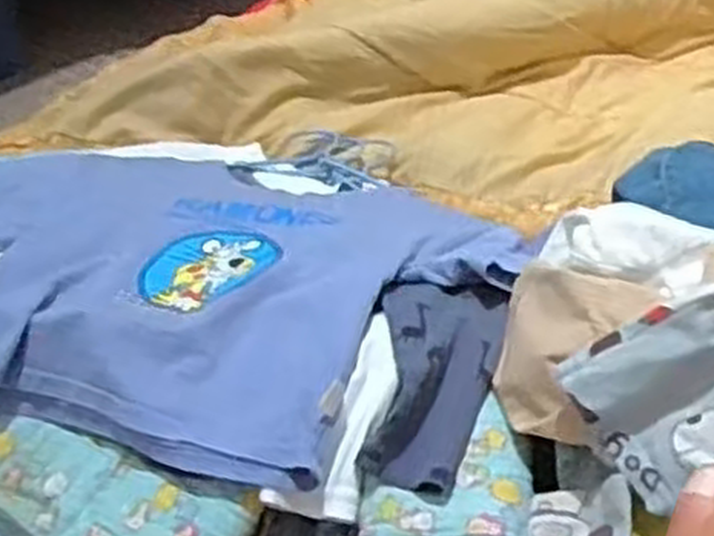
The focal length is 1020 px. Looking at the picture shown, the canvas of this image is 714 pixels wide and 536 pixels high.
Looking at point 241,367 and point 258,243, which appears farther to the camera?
point 258,243

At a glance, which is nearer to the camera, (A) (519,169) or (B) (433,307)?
(B) (433,307)

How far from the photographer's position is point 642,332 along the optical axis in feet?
1.685

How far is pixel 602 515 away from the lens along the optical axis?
534 millimetres

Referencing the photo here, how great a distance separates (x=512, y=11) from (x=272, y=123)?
284 mm

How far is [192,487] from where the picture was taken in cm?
63.0

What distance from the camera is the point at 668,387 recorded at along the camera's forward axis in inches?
20.16

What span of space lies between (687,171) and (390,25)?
469 millimetres

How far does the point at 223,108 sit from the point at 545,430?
0.579 meters

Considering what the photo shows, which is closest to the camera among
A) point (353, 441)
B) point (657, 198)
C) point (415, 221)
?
point (353, 441)

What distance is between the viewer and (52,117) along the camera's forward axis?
1047 mm

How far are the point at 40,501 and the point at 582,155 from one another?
59.0 centimetres

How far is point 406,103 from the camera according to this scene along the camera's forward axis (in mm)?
1100

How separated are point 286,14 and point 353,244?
663mm

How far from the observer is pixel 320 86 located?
106.6 cm

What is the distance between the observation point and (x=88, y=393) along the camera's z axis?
0.671 meters

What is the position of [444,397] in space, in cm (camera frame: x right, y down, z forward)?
(5.2, 7.7, 60.5)

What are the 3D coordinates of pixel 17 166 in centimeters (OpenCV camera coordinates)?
(-29.9, -8.9, 89.1)

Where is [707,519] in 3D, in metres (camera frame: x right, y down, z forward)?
(0.128, 0.092, 0.372)

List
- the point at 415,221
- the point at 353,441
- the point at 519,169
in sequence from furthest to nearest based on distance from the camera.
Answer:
the point at 519,169
the point at 415,221
the point at 353,441

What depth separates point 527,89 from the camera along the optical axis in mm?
1129

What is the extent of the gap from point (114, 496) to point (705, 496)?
1.235 feet

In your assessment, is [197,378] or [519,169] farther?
[519,169]
